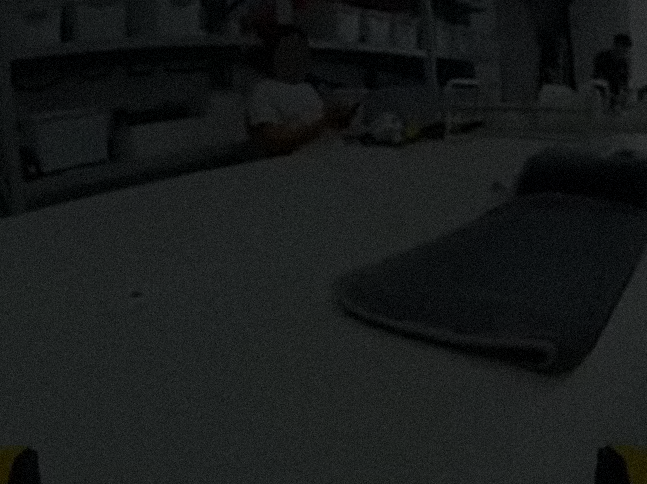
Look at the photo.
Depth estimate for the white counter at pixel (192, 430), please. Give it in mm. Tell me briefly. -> I'd say 195 millimetres.
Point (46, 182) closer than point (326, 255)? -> no
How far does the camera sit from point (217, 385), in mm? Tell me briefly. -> Roughly 230 millimetres from the viewpoint.
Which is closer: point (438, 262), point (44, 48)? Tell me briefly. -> It looks like point (438, 262) is nearer.
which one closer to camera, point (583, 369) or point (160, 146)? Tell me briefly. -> Looks like point (583, 369).
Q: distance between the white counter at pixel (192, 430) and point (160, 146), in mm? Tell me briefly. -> 2284 millimetres
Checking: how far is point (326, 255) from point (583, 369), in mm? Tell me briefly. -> 248 millimetres
